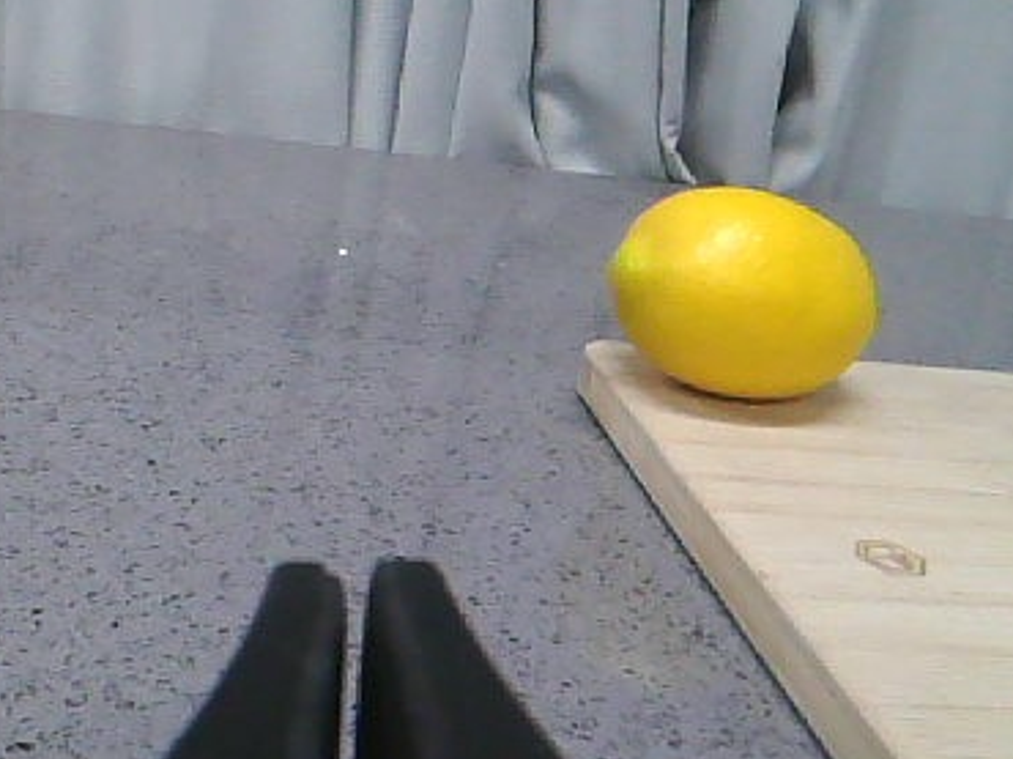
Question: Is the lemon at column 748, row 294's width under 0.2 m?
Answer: Yes

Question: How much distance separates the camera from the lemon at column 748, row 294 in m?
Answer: 0.388 m

